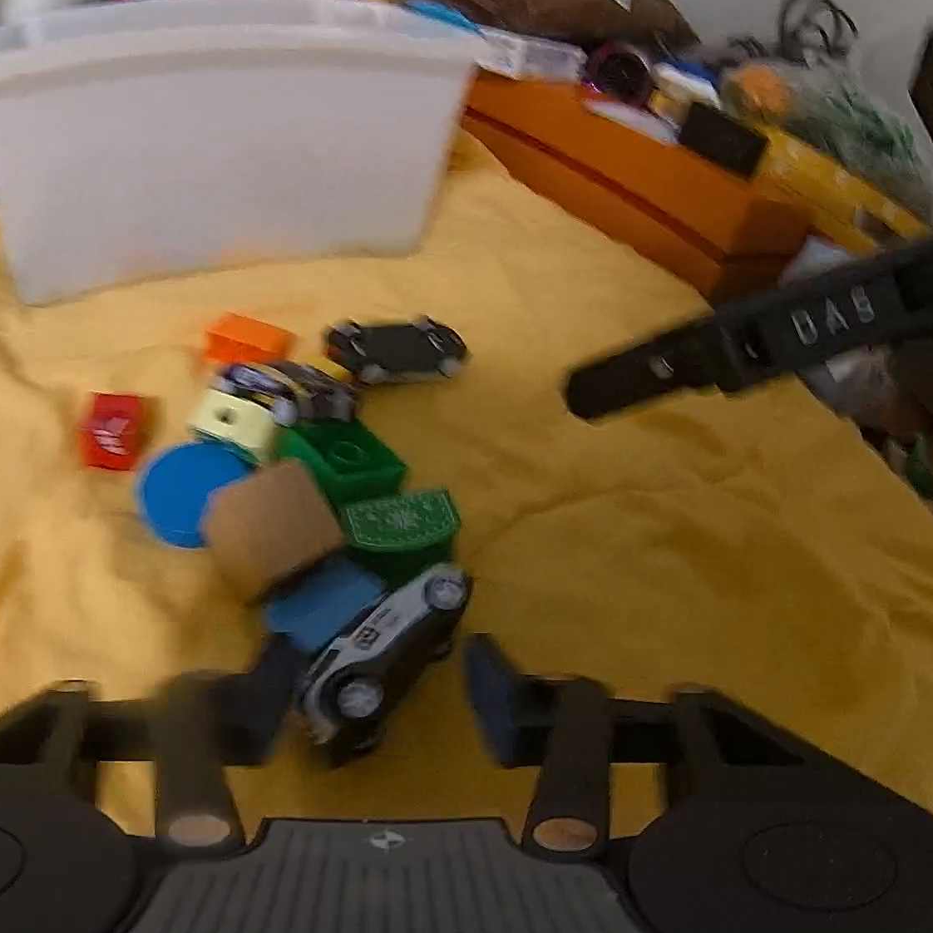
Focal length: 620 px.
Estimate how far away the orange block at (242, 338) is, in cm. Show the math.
Actual span: about 3.8 cm
Opposite edges: (202, 342), (292, 334)
Apparent span = sqrt((292 - 202)^2 + (342 - 334)^2) = 90 px
Distance = focal length * actual span / apparent span = 620 * 3.8 / 90 = 26.2 cm
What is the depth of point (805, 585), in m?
0.210
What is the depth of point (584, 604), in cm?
19.5
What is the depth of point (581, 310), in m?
0.315
